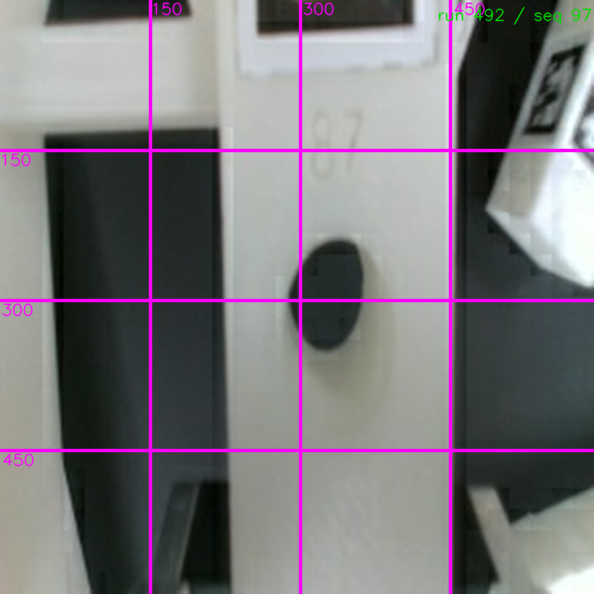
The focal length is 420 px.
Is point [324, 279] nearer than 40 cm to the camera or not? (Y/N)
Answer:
Y
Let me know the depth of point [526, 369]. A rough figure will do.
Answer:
roughly 19 cm
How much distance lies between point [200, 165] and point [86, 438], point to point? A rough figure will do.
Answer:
roughly 9 cm
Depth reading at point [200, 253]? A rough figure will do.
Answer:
roughly 18 cm
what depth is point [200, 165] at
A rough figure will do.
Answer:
roughly 18 cm
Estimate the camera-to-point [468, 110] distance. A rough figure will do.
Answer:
roughly 18 cm
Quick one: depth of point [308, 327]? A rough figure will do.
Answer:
roughly 18 cm
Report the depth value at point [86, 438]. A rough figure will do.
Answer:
roughly 19 cm
